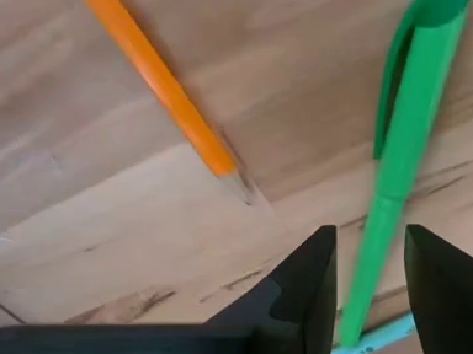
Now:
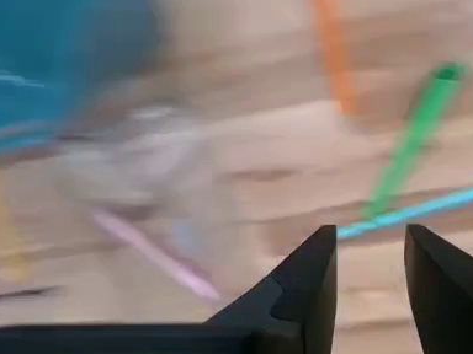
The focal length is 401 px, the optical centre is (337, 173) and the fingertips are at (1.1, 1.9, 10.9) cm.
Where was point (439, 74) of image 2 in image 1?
[410, 15]
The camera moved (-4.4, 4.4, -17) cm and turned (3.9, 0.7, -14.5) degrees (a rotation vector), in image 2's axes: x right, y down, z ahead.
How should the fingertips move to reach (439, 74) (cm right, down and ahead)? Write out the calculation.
Match in image 1: (410, 15)
Lens distortion: small
Corrected for the turn = (410, 15) rotated by (-3.9, -0.7, 14.5) degrees = (436, 68)
Shift in y = 68 - 74 = -6 px, too small to triangulate
Depth by eye ~ 28.3 cm
Right of the camera = (x - centre x) * depth / focal length = (439 - 337) * 28.3 / 401 = 7.2 cm
Down from the camera = (y - centre y) * depth / focal length = (74 - 173) * 28.3 / 401 = -7.0 cm
Offset = (right, down, depth) - fingertips = (7.2, -7.0, 28.3) - (1.1, 1.9, 10.9) = (6.1, -8.9, 17.4) cm
Would the fingertips close on that exact spot? no
